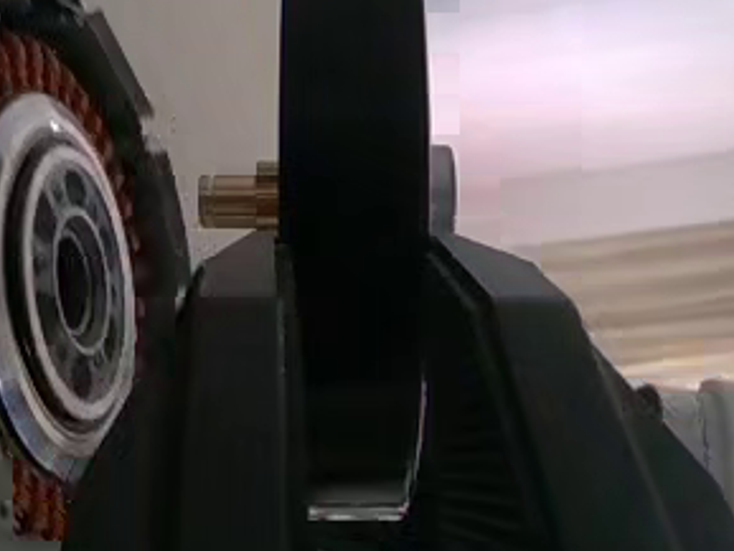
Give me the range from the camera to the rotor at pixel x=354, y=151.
3.7 inches
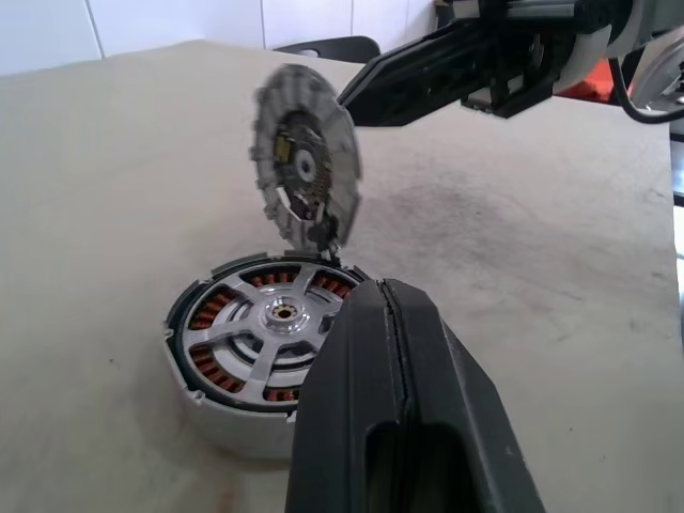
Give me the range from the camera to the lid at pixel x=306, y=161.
6.8 inches
